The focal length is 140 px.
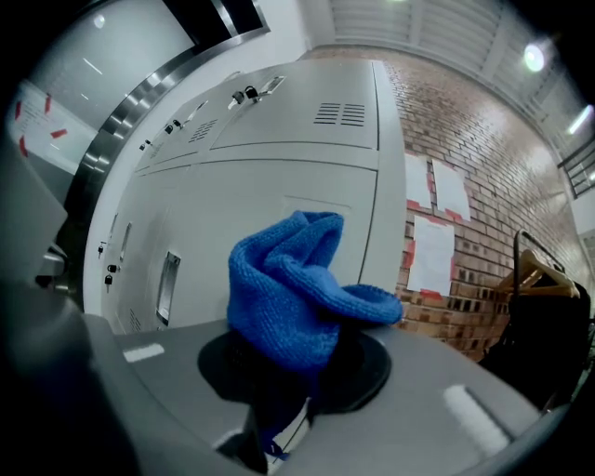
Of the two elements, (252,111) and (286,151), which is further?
(252,111)

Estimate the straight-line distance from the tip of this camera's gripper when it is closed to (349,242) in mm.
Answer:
69

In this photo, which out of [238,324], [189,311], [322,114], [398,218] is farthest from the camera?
[322,114]

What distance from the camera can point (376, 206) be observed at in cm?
11.3

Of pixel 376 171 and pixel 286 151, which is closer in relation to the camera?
pixel 376 171

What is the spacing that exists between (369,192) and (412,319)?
577mm

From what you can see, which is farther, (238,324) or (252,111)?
(252,111)

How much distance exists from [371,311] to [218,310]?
13.6cm

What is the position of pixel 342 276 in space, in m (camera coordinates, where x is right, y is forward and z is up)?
(0.035, 0.106, -0.030)

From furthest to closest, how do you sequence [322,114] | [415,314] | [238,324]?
[415,314], [322,114], [238,324]

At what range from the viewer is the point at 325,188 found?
12.8 centimetres

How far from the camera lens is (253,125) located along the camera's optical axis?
18.5 centimetres

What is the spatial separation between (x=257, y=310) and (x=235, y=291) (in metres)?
0.02

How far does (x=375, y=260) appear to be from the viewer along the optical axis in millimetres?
103

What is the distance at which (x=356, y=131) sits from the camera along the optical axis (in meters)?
0.14

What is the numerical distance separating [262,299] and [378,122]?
0.751ft

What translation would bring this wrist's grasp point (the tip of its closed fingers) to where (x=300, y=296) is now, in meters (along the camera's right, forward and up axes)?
(0.008, -0.040, 0.024)

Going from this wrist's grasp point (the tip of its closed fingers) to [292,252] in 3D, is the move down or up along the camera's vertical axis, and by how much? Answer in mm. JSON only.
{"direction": "up", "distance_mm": 45}

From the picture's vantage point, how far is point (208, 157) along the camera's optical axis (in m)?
0.19

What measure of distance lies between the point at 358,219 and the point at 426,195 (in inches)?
25.92

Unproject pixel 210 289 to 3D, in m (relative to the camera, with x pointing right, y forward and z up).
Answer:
(-0.093, 0.129, -0.054)

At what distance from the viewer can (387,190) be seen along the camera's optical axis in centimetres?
11.4

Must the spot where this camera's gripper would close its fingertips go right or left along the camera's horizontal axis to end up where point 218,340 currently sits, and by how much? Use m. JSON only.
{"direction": "left", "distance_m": 0.035}

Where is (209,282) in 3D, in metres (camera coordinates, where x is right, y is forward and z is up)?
(-0.095, 0.132, -0.047)

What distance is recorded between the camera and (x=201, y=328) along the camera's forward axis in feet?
0.20

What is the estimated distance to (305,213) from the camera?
0.330 ft

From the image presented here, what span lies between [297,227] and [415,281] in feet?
1.92
